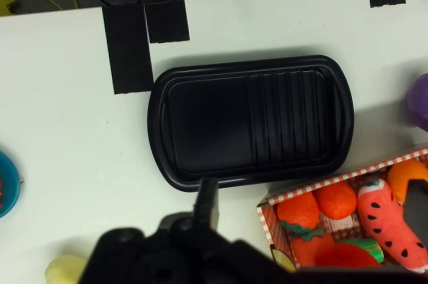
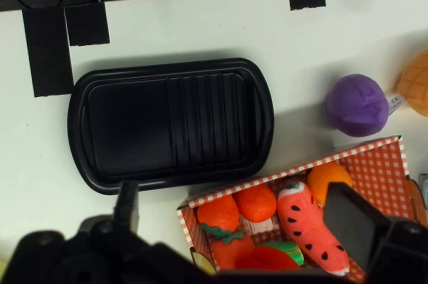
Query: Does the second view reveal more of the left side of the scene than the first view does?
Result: no
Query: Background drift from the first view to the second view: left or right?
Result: left
